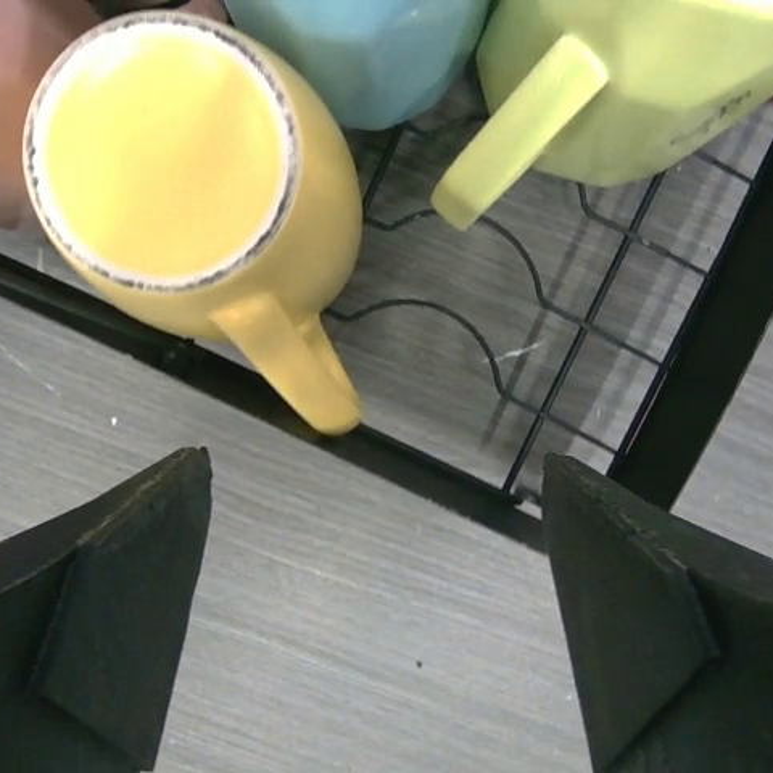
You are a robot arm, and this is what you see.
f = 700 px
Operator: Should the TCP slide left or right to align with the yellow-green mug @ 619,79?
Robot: right
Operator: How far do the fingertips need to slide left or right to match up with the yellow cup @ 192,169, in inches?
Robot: left by 1.4 inches
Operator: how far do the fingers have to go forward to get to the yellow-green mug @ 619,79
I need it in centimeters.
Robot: ~6.9 centimeters
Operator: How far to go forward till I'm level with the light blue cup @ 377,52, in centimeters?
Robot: ~9.0 centimeters
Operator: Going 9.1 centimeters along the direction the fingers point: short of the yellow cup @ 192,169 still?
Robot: no
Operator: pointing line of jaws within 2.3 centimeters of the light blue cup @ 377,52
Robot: no
